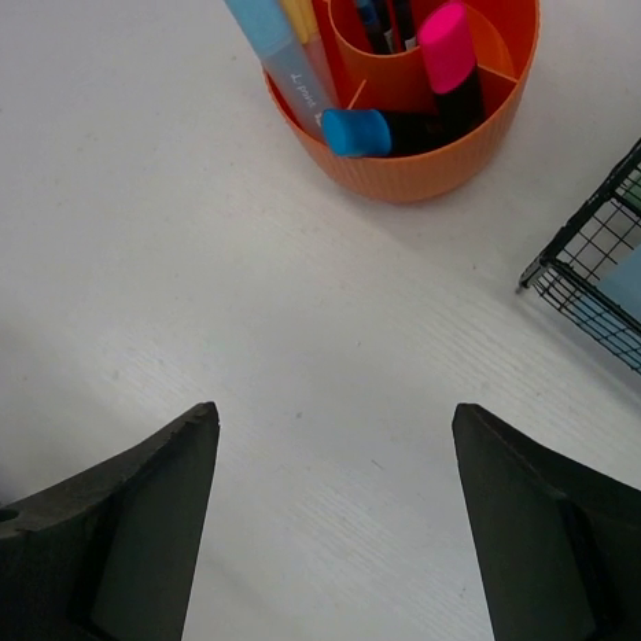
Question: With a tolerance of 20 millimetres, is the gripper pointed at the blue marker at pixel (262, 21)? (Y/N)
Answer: N

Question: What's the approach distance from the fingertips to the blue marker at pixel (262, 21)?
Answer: ~222 millimetres

